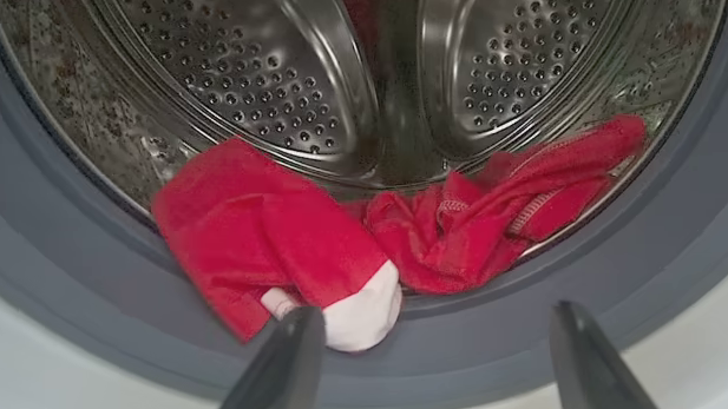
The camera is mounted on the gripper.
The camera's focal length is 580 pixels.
viewer distance to pixel (630, 185) (mm): 271
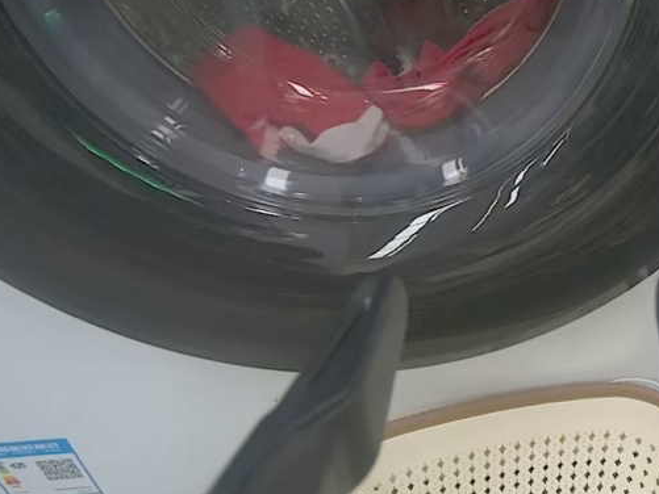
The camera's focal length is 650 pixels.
viewer distance to pixel (15, 175) (mm): 360
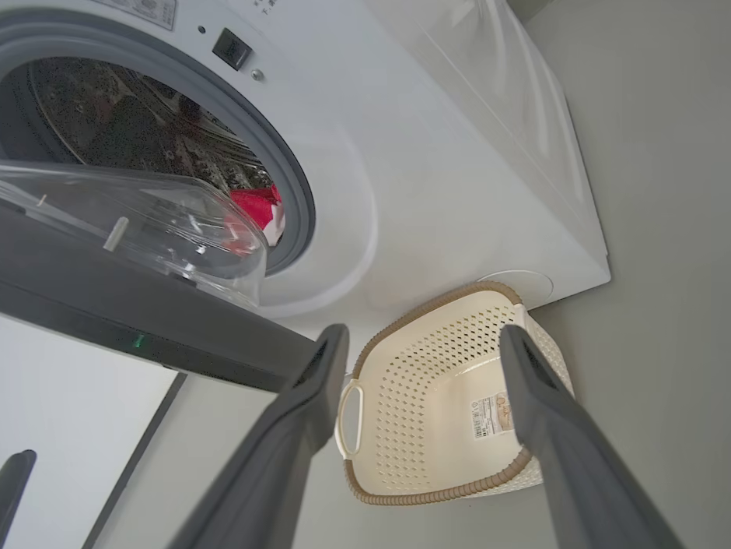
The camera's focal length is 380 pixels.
viewer distance to the cream basket at (421, 383) (mm): 612
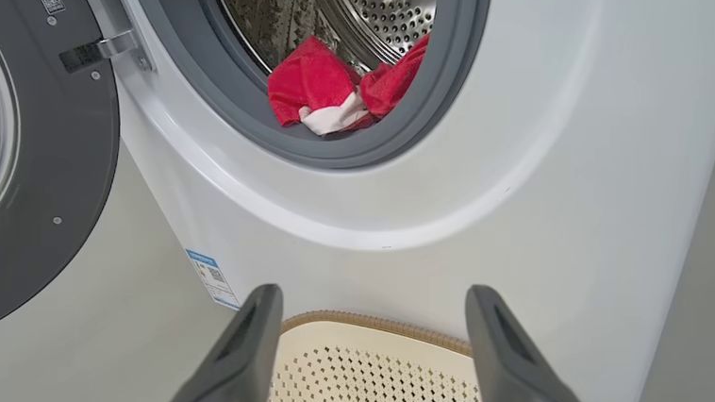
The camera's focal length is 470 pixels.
viewer distance to the clothes at (312, 82) (mm): 470
